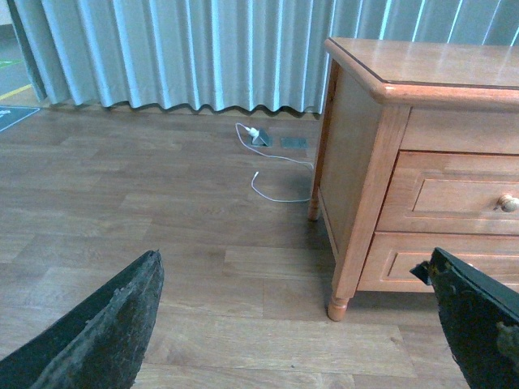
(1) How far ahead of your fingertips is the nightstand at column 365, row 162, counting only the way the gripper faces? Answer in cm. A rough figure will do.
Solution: 36 centimetres
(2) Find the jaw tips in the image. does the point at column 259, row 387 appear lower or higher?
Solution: lower
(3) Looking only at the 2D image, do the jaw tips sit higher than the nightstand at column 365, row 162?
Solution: no
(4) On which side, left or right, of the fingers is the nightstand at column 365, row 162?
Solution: right
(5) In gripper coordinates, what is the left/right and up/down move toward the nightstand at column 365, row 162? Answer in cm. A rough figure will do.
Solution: right 15 centimetres, then down 12 centimetres
